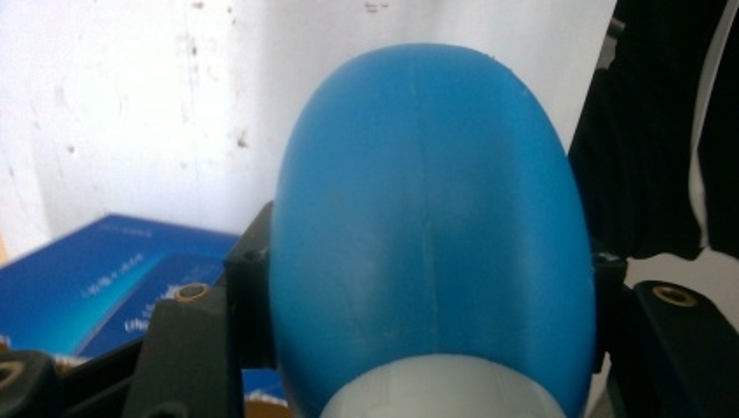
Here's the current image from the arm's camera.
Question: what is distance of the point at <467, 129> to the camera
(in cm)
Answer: around 7.2 cm

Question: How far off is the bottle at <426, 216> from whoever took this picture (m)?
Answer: around 0.067 m

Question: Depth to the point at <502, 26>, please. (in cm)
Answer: around 25.7 cm

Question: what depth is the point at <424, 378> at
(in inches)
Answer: around 2.2 in

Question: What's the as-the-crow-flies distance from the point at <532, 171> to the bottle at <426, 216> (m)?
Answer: around 0.022 m

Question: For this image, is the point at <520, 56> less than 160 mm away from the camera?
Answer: no

